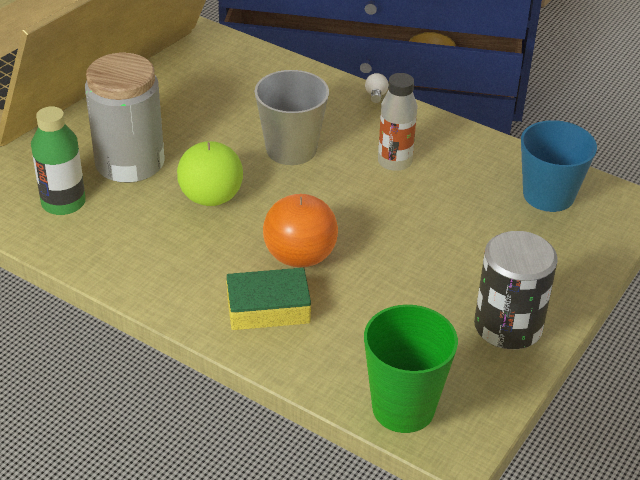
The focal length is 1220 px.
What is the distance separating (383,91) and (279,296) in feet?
1.392

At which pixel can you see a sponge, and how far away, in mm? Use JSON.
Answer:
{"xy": [268, 298], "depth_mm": 1296}

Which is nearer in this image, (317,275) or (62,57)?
(317,275)

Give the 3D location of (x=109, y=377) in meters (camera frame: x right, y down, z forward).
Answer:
(-0.359, 0.234, 2.082)

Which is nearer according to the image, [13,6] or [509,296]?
[509,296]

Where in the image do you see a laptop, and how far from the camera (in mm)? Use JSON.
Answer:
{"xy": [74, 48], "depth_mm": 1473}

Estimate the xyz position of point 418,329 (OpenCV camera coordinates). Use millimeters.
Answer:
(97, 88, 1207)

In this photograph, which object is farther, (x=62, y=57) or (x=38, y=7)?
(x=38, y=7)

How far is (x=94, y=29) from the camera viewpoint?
1.475m

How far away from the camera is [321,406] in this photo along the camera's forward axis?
123.1cm

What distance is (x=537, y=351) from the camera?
4.244 feet

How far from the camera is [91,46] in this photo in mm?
1507

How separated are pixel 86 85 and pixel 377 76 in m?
0.396

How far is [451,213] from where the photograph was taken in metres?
1.456

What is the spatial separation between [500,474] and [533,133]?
45.0cm

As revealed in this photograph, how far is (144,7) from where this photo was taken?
5.053 feet

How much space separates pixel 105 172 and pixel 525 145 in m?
0.505

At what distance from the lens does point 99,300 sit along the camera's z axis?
52.58 inches

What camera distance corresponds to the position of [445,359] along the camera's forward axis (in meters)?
1.190
